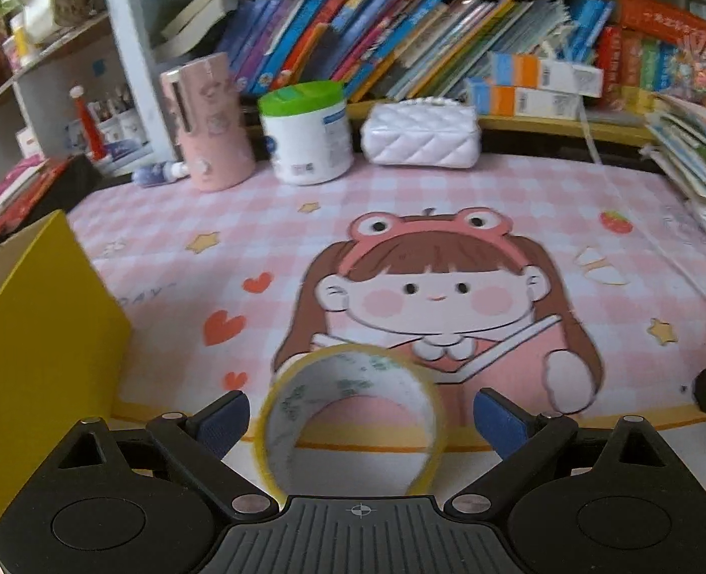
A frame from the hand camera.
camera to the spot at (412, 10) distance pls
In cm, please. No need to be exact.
38 cm.
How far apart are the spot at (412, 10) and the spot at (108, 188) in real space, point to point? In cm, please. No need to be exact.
55 cm.
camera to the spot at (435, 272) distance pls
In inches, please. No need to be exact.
11 in.
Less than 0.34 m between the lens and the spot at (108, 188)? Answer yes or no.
No.
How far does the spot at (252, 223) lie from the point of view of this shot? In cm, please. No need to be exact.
35 cm.
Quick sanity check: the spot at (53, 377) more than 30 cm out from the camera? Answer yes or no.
No.
